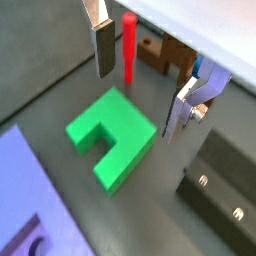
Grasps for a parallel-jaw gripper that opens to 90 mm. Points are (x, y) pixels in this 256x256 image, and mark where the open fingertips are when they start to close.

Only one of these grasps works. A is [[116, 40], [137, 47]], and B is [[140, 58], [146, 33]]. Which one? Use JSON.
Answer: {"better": "A", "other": "misses"}

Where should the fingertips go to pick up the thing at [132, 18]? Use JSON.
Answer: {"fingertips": [[116, 41], [140, 41]]}

